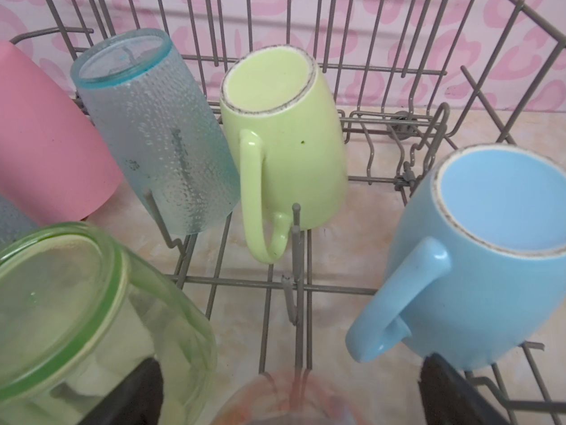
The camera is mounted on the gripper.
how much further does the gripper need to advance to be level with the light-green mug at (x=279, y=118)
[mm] 100
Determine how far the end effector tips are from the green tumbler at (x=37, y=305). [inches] 3.6
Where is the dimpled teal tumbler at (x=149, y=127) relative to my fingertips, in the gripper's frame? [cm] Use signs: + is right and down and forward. (-7.7, -4.6, 11.0)
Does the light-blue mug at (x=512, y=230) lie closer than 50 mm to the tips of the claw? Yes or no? No.
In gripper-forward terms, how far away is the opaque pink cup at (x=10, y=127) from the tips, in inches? 4.6
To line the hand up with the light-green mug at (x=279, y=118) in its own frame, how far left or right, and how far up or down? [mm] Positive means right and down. (-3, -53)
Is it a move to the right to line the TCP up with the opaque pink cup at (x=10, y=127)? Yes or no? No.
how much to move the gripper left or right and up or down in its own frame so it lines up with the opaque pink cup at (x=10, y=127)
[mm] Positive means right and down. (-163, -45)
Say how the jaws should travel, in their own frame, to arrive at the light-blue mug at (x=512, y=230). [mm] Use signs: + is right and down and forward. (86, -28, 35)
